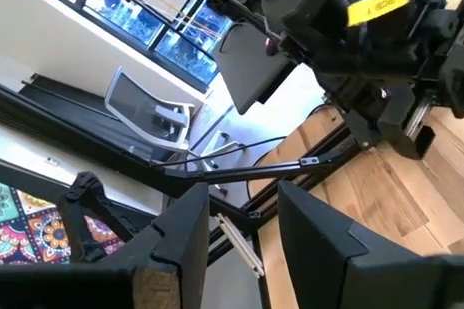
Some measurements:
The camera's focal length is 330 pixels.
Looking down the gripper's axis, the fingertips are behind the small yellow label at x=372, y=8 by 16 centimeters.
Relative to my fingers, the small yellow label at x=372, y=8 is on my right.
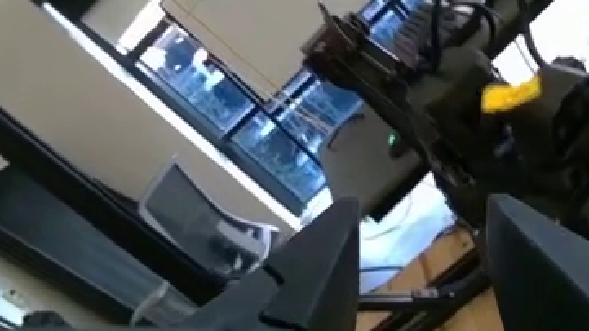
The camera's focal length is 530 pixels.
Looking down the gripper's axis, the fingertips are behind the small yellow label at x=503, y=97 by 23 centimeters.
Relative to my fingers, the small yellow label at x=503, y=97 is on my right.
